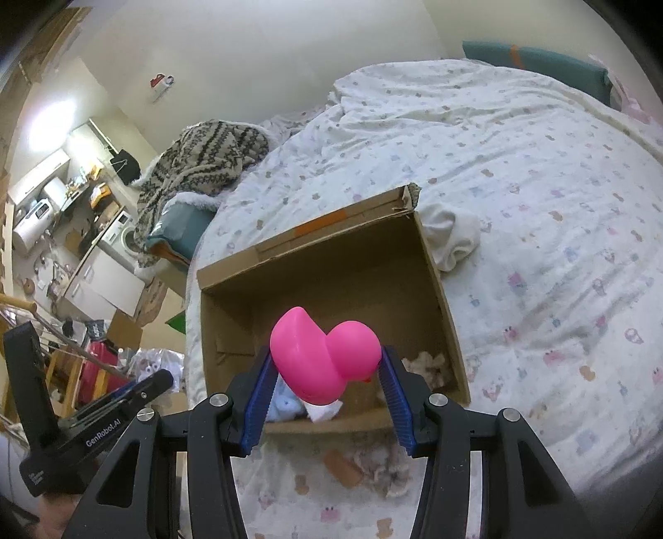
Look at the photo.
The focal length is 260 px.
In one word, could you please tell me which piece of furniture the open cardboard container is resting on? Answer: Bed
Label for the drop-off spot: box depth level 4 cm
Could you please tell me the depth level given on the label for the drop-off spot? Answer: 4 cm
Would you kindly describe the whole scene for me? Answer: A black gripper with blue finger pads holds a glossy pink rounded object above an open cardboard box. The box sits on a bed with a white patterned cover and has a few soft items inside. A cluttered kitchen area with a washing machine is visible in the background on the left.
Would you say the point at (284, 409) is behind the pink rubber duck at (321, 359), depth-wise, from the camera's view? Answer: Yep.
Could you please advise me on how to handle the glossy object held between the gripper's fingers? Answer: Hold it with a gentle, even squeeze, as its smooth, rounded surface could slip.
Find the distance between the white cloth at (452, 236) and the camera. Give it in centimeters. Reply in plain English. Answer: The range from the camera to the white cloth at (452, 236) is 29.7 cm.
